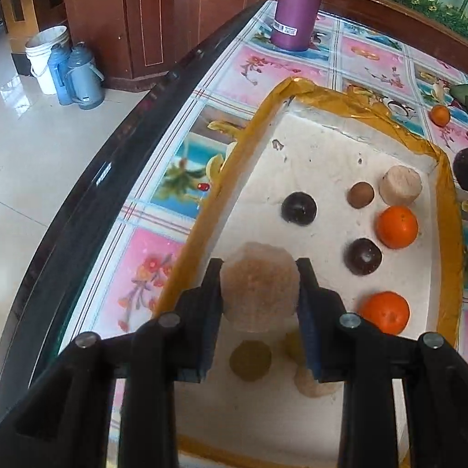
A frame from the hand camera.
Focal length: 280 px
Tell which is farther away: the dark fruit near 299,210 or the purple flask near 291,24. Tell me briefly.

The purple flask is further.

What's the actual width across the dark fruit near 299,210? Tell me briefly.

It's about 0.026 meters across.

